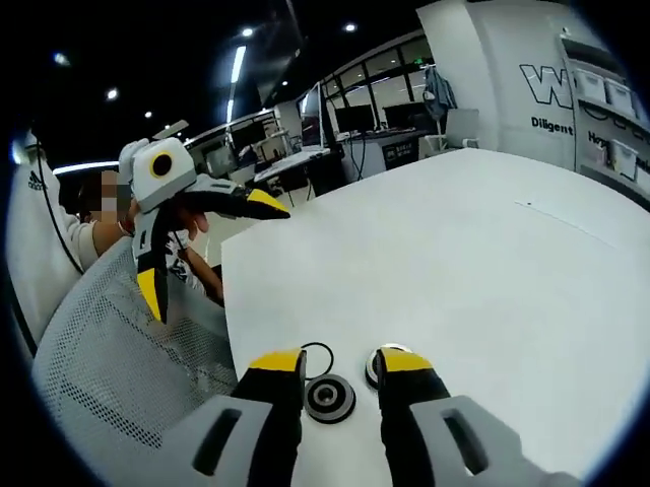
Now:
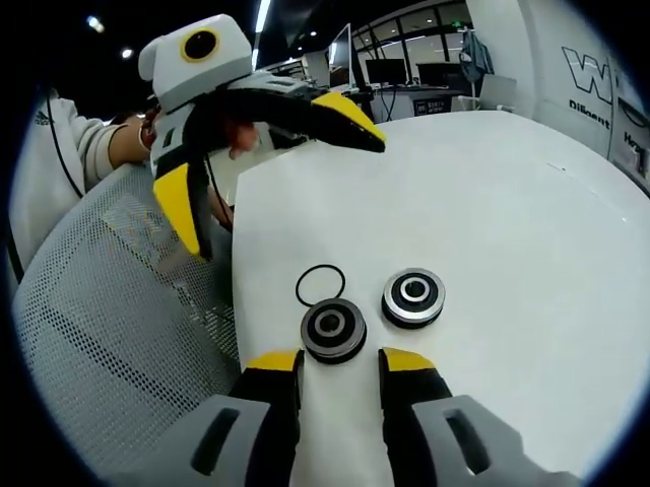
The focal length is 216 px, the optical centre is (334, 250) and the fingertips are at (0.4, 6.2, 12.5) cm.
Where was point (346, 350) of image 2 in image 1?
[340, 413]
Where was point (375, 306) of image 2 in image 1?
[360, 376]
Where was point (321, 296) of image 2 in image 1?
[315, 372]
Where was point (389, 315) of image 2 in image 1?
[372, 382]
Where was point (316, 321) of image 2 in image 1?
[314, 393]
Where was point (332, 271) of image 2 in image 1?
[321, 348]
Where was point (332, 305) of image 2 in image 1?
[325, 380]
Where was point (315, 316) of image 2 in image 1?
[313, 389]
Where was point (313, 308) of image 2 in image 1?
[310, 383]
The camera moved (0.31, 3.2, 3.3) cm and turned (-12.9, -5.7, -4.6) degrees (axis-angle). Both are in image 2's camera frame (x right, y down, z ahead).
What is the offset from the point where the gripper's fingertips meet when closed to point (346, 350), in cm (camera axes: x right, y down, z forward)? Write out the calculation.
Match in image 1: (340, 413)
Lens distortion: too large to triangulate
Depth ≈ 11.6 cm
Right of the camera ≈ 0.7 cm
Down from the camera ≈ 5.8 cm
From the fingertips = (right, down, depth) - fingertips = (0.7, 5.8, 11.6) - (0.4, 6.2, 12.5) = (0.3, -0.4, -0.9) cm
Between the fingers? yes
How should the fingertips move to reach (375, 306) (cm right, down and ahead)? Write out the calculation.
Match in image 1: (360, 376)
Lens distortion: too large to triangulate
Depth ≈ 15.1 cm
Right of the camera ≈ 3.0 cm
Down from the camera ≈ 4.1 cm
From the fingertips = (right, down, depth) - fingertips = (3.0, 4.1, 15.1) - (0.4, 6.2, 12.5) = (2.6, -2.1, 2.6) cm
Between the fingers? no
